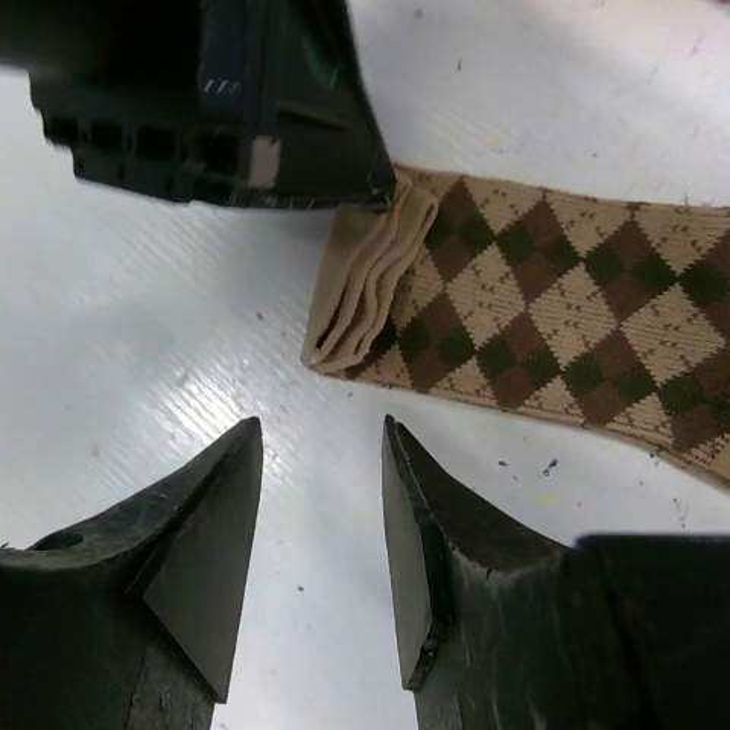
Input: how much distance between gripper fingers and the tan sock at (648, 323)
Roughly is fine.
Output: ~5 inches.
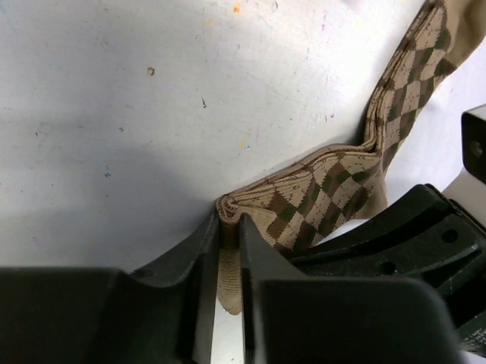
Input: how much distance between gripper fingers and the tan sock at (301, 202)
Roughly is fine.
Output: ~2 inches.
